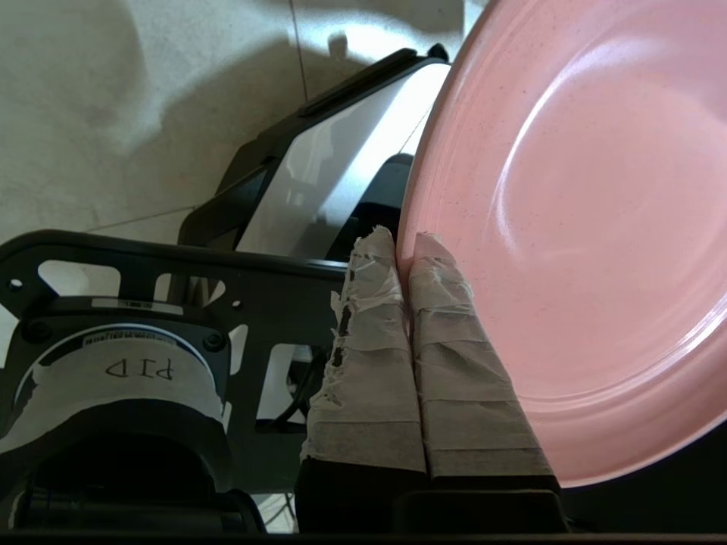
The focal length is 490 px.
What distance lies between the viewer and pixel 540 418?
0.615 feet

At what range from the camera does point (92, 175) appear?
61.0cm

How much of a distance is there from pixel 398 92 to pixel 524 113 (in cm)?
31.6

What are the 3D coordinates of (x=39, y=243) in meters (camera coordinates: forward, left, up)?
(0.217, 0.144, 0.013)

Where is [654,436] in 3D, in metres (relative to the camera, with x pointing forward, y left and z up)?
(0.186, -0.111, -0.063)

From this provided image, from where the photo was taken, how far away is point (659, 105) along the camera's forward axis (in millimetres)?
158

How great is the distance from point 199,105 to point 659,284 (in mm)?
572

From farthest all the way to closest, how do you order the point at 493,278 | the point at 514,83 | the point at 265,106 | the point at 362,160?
the point at 265,106, the point at 362,160, the point at 493,278, the point at 514,83

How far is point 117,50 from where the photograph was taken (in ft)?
1.83

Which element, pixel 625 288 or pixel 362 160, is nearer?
pixel 625 288

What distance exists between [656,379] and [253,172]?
373 millimetres

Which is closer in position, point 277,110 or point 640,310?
point 640,310

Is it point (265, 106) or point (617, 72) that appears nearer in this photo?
point (617, 72)

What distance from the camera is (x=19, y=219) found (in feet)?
1.99

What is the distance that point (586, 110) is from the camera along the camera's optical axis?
0.15 m

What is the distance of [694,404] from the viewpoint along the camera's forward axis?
189mm

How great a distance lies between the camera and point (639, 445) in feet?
0.61

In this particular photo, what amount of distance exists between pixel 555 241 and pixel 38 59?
1.988 feet

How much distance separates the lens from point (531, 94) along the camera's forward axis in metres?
0.14

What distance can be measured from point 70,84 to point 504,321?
59.2 cm

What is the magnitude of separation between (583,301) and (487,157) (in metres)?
0.07

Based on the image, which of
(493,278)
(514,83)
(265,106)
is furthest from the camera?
(265,106)

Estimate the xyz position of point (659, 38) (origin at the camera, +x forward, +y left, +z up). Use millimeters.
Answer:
(145, -88, 69)
